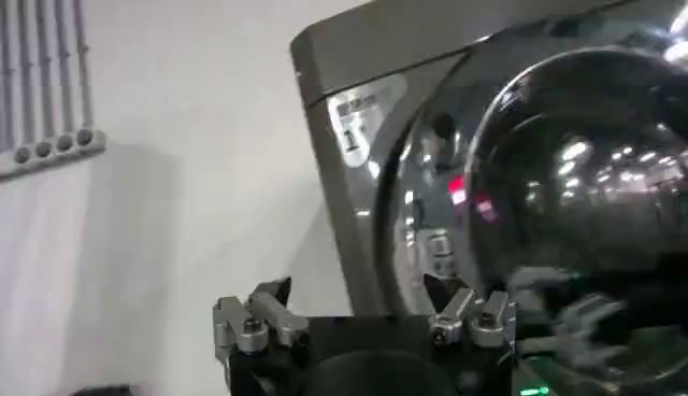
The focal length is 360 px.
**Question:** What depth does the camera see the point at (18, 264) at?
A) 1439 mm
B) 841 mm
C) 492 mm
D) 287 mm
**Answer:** A) 1439 mm

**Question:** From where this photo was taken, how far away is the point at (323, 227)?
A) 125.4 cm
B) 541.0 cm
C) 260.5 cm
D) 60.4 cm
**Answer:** A) 125.4 cm

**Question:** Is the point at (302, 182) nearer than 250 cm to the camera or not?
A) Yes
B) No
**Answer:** A) Yes

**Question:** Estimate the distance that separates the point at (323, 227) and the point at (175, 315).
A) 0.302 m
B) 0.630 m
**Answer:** B) 0.630 m

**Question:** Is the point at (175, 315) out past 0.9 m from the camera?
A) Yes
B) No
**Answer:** A) Yes

